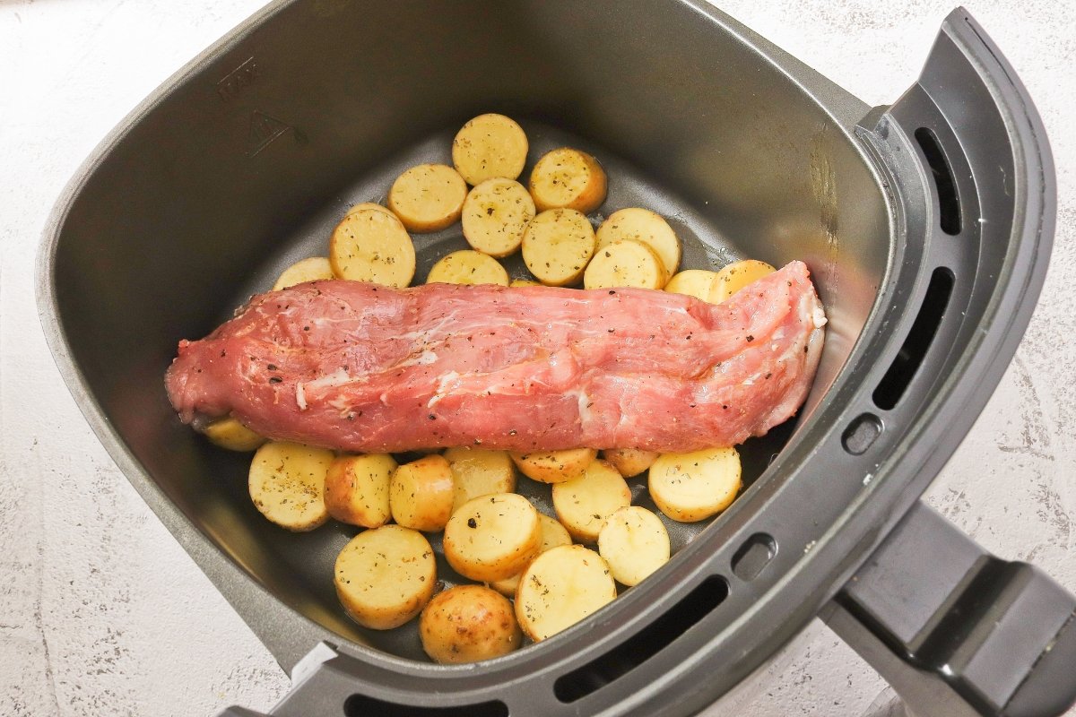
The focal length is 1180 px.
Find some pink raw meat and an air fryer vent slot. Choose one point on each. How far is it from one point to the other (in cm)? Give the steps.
Pink raw meat: at (505, 363), depth ≈ 45.5 cm
Air fryer vent slot: at (644, 642), depth ≈ 36.1 cm
Difference across the image ≈ 9.6 cm
Depth difference = 45.5 − 36.1 = 9.4 cm
Straight-line distance = √(difference across the image² + depth difference²) = √(9.6² + 9.4²) = 13.4 cm
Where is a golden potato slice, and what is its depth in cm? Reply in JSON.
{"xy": [386, 576], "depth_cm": 44.7}
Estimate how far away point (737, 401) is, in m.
0.450
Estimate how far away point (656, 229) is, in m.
0.517
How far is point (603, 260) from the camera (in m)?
0.503
